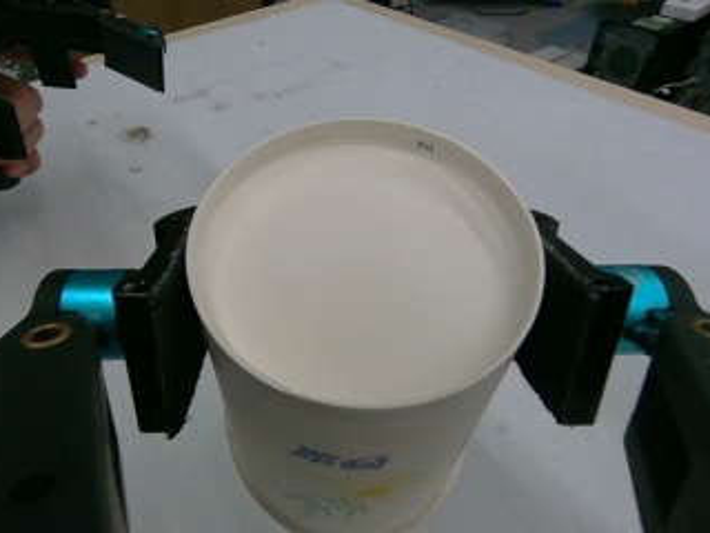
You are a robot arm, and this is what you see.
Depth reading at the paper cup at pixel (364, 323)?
7.8 centimeters
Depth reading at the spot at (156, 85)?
22.6 centimeters
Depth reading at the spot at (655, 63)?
140.4 centimeters
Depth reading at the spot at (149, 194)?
32.3 centimeters
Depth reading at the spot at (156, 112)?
40.8 centimeters
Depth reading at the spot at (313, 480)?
8.7 centimeters
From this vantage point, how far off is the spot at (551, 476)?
19.6 centimeters
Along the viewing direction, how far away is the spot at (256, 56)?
49.4 centimeters
